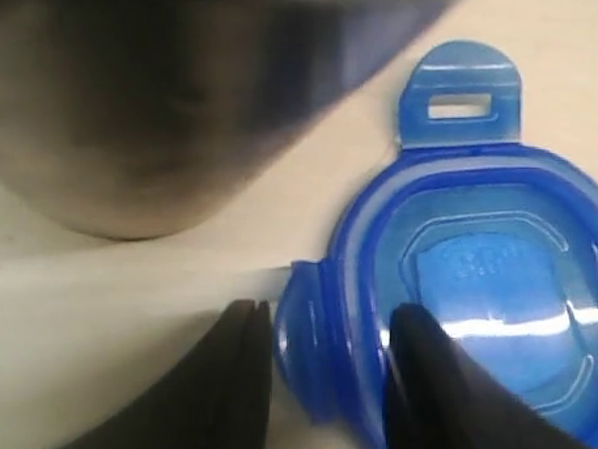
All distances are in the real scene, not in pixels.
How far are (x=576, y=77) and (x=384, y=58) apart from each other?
5.9 cm

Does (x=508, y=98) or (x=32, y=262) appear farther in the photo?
(x=508, y=98)

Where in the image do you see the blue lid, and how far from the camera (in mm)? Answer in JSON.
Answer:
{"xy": [497, 291], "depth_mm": 159}

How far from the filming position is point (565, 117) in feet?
0.585

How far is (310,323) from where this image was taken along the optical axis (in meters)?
0.145

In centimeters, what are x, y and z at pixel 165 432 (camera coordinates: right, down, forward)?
(-1.5, 2.3, 7.3)

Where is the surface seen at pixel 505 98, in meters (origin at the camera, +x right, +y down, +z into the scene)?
(0.056, -0.034, 0.173)

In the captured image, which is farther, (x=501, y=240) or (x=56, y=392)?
(x=501, y=240)

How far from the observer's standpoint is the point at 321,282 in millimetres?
148

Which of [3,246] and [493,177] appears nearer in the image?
[3,246]

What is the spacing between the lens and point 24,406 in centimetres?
13.1

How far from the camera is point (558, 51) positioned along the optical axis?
0.183 meters

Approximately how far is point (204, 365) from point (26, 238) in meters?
0.064

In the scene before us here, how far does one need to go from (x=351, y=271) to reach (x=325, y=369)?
0.023 meters

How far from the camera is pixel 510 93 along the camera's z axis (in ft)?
0.568

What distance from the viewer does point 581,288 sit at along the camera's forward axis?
16.5 centimetres

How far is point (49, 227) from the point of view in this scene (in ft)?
0.455

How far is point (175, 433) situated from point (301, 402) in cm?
7.2
